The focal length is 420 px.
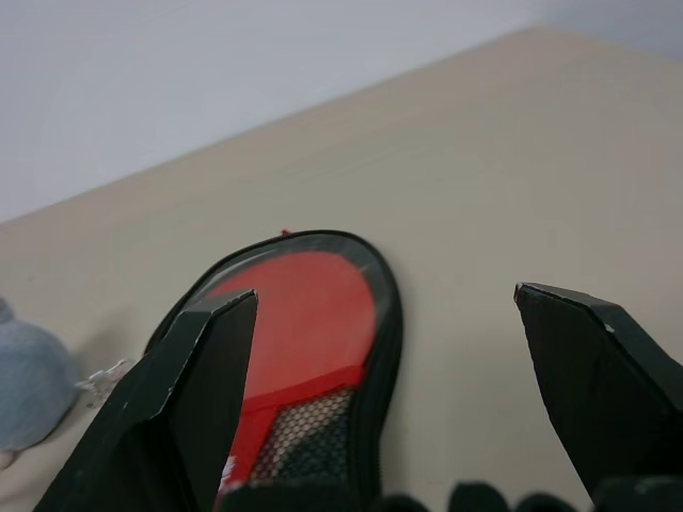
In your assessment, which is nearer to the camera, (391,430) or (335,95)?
(391,430)

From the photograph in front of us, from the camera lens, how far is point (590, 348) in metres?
0.073

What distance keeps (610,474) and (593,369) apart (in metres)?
0.017

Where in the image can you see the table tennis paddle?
[304,310]

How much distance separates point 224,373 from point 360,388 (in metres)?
0.116

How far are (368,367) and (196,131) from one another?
50.8 centimetres

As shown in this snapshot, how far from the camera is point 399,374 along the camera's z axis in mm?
206

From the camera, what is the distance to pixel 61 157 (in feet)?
1.958

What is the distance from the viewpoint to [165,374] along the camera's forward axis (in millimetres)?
63

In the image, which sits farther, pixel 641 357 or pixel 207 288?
pixel 207 288

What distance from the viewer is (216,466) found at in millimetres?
72

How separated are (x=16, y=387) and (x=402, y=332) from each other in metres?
0.213

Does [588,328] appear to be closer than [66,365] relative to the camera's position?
Yes

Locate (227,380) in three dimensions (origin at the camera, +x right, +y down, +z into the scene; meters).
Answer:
(-0.021, 0.024, 0.080)

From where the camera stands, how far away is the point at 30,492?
8.77 inches

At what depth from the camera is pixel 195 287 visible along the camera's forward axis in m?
0.304

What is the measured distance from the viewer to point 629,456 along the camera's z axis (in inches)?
2.54

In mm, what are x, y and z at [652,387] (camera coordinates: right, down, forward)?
(46, 19, 60)
